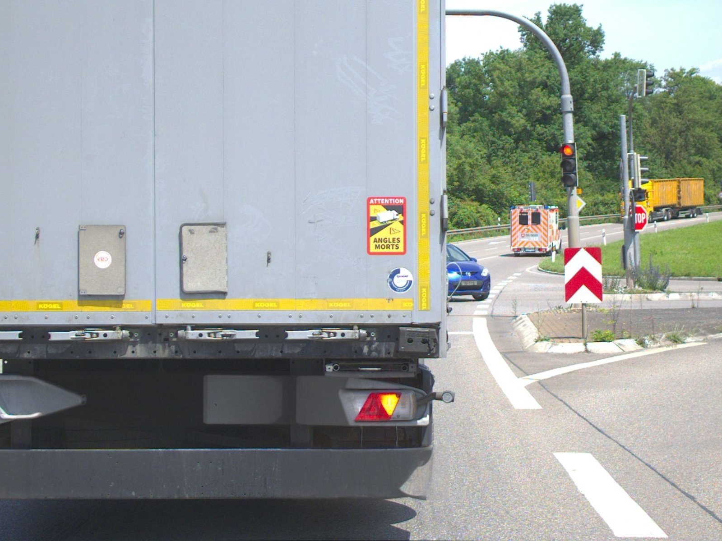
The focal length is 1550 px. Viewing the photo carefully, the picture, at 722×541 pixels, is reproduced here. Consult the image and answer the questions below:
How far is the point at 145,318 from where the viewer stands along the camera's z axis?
6689 mm

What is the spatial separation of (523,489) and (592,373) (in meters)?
8.33

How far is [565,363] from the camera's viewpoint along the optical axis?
18.8m

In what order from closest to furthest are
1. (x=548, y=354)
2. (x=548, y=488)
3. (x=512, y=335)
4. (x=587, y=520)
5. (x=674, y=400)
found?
(x=587, y=520), (x=548, y=488), (x=674, y=400), (x=548, y=354), (x=512, y=335)

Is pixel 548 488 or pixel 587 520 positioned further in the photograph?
pixel 548 488

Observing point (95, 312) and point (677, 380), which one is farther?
point (677, 380)

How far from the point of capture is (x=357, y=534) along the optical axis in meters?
7.20

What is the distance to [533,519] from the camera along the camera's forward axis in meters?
8.35

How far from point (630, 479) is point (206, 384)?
120 inches

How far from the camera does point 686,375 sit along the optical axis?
17.3 m

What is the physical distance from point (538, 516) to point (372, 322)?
7.38 feet

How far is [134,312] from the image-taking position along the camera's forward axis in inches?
263

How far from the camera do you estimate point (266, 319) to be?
6.67m

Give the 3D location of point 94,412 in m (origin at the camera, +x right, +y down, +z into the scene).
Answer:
(-1.18, 0.63, 6.87)

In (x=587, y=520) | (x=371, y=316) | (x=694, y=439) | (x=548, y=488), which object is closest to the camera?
(x=371, y=316)

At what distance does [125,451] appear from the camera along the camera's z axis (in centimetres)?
787

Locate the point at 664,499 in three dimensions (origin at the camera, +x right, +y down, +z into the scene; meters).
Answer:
(1.77, 1.33, 9.02)

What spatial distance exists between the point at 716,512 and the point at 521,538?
150 cm

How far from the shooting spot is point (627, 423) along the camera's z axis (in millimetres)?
12860

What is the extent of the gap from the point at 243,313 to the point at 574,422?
6.82 meters

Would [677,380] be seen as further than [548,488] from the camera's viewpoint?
Yes

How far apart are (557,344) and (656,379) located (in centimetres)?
381

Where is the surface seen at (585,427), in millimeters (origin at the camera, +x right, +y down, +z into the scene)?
(1835, 1276, 12655)
